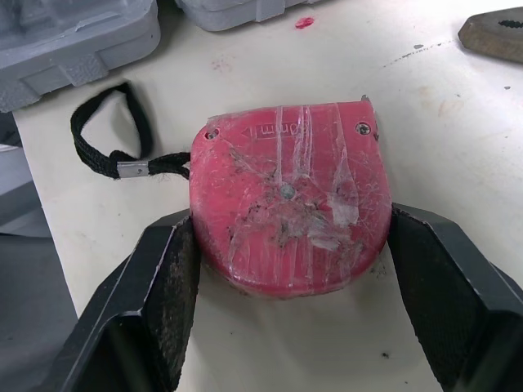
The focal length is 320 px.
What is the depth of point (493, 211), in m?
0.106
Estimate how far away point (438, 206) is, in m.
0.107
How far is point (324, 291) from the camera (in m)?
0.082
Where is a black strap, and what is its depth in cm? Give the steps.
Position in the image: (104, 165)
Endpoints: (78, 152), (146, 116)
Apparent span = sqrt((146 - 78)**2 + (152 - 116)**2) = 77 px
True span ~ 2.8 cm
Distance = focal length * true span / apparent span = 320 * 2.8 / 77 = 11.6 cm
